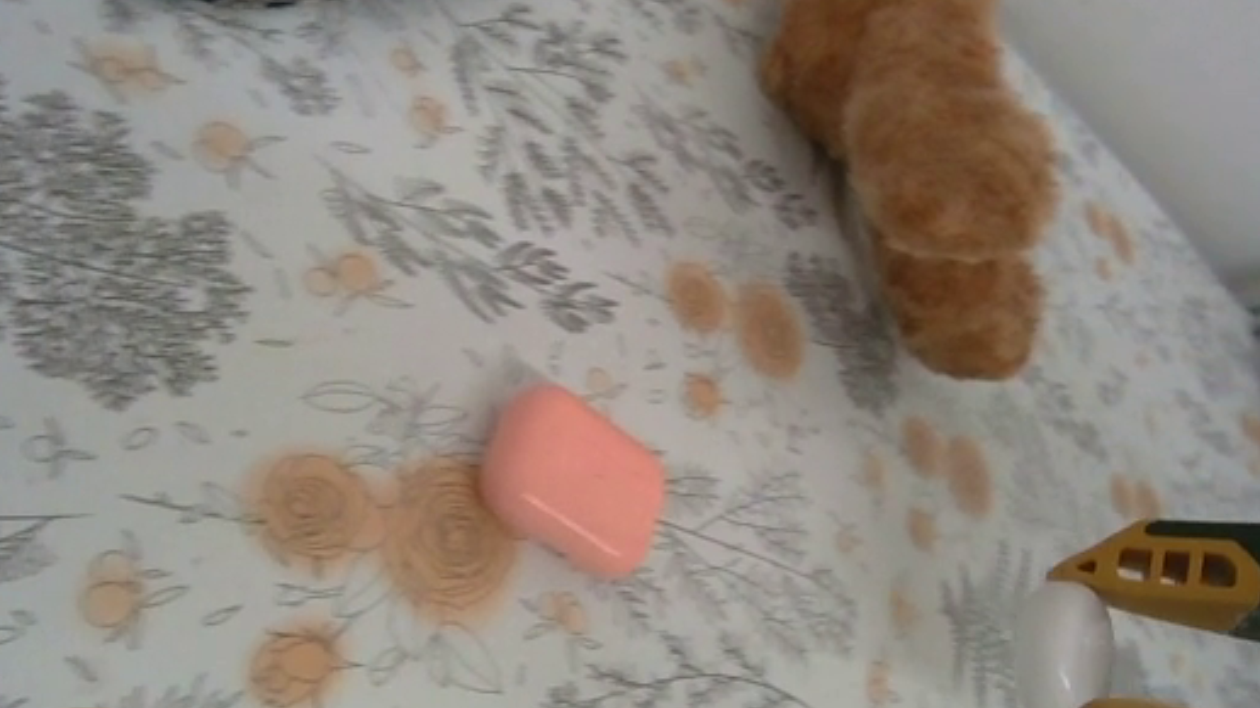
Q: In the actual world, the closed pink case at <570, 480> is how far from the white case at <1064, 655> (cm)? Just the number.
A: 16.9
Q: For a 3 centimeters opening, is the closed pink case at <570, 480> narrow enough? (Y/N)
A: N
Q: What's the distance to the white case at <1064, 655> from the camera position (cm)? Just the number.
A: 30.2
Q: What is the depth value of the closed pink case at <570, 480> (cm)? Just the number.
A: 27.4
